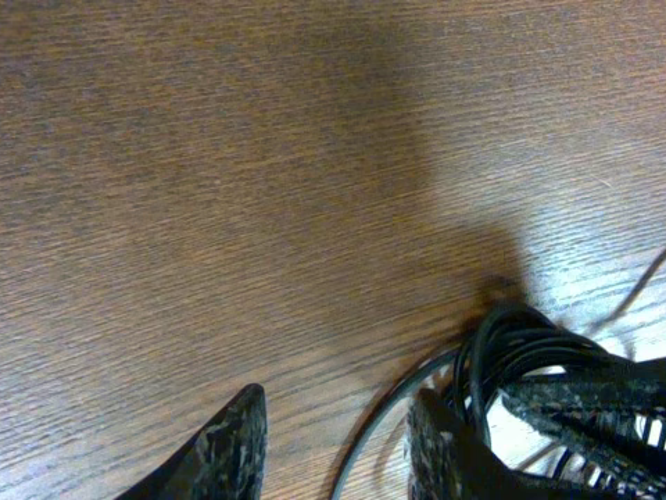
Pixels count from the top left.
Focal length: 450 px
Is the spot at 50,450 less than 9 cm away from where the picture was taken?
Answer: no
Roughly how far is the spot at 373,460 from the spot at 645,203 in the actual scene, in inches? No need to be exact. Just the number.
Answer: 6
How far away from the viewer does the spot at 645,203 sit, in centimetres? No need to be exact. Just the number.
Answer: 19
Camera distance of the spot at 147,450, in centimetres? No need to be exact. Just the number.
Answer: 15
